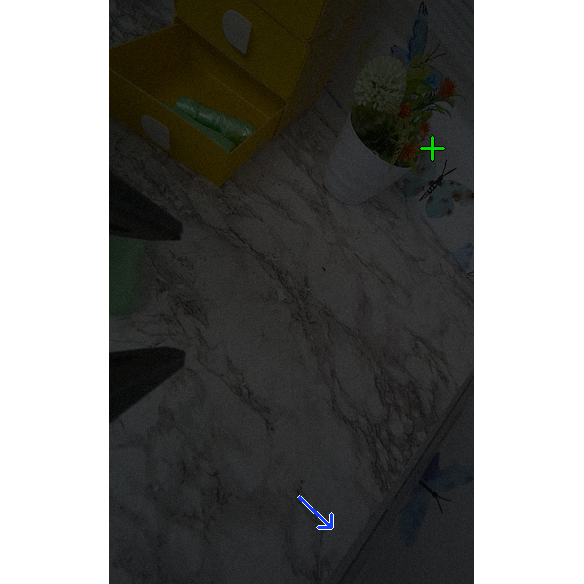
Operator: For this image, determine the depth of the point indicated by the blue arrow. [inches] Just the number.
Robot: 10.9
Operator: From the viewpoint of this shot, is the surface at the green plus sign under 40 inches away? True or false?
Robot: True
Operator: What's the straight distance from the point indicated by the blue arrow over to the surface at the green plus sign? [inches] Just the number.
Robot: 24.9
